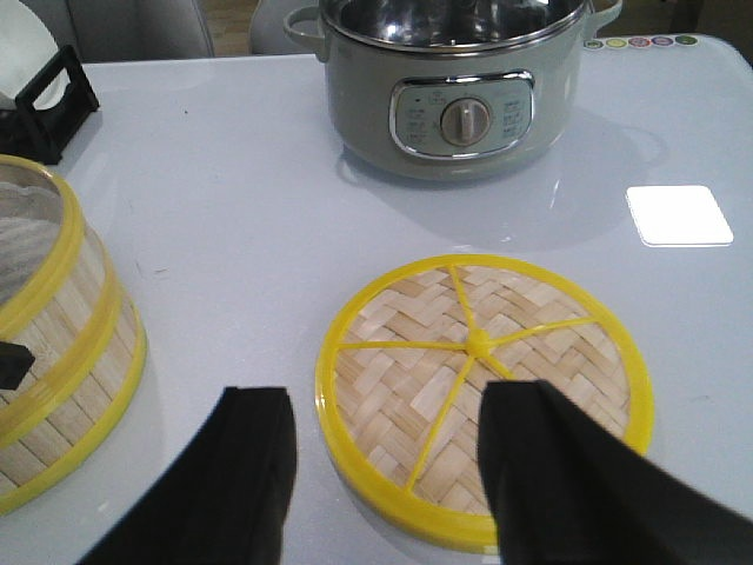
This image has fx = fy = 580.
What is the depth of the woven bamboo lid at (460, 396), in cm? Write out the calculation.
True span ≈ 21.8 cm
Opposite edges: (341, 473), (603, 306)
Span in pixels = √((603 - 341)² + (473 - 306)²) = 311 px
Distance from the camera = focal length · true span / span in pixels = 580 · 21.8 / 311 = 40.7 cm
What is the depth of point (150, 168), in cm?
60.6
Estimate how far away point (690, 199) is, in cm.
52.1
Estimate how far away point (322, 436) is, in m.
0.383
